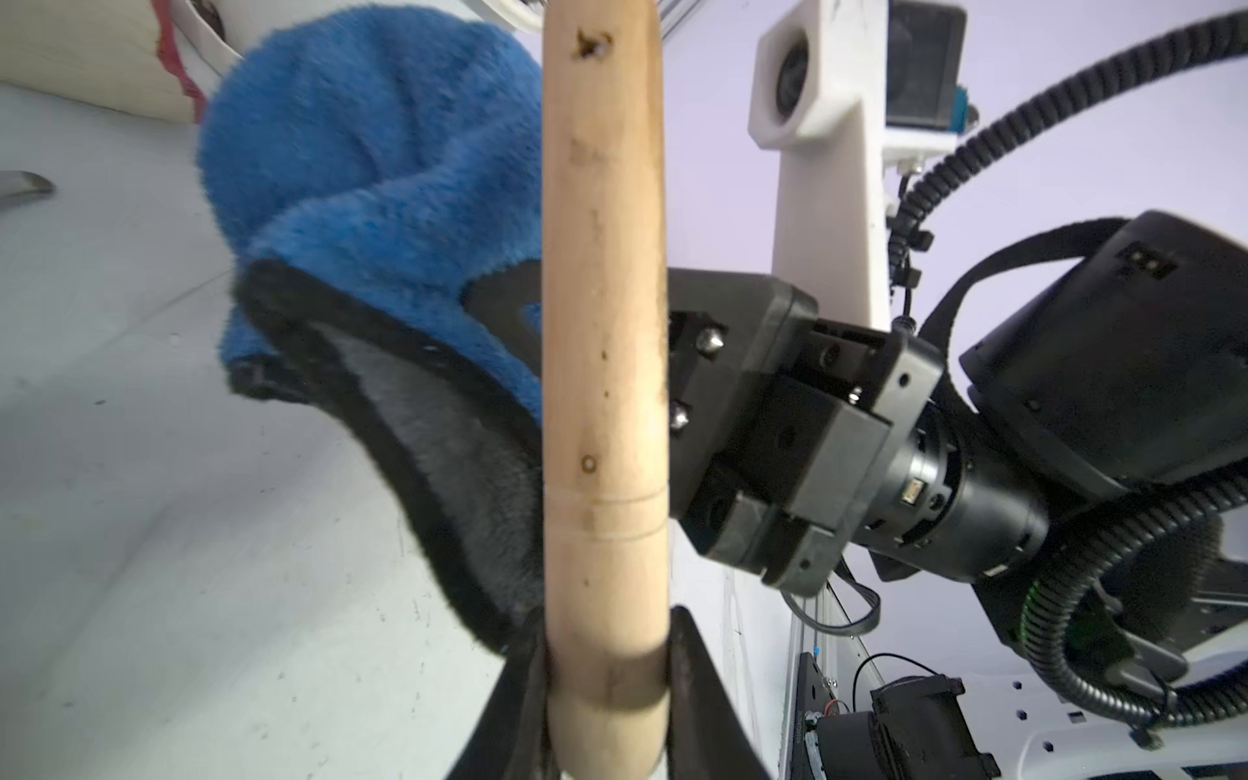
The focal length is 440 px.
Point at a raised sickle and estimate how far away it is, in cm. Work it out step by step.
Pixel: (604, 337)
Opposite edges: (543, 390), (667, 389)
Size in the image = sqrt((667 - 543)^2 + (390 - 389)^2) = 124 px
Actual size: about 2.1 cm
Distance = focal length * actual size / size in the image = 440 * 2.1 / 124 = 7.5 cm
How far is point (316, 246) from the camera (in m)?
0.084
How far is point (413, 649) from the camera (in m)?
0.194
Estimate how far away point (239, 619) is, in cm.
15.5
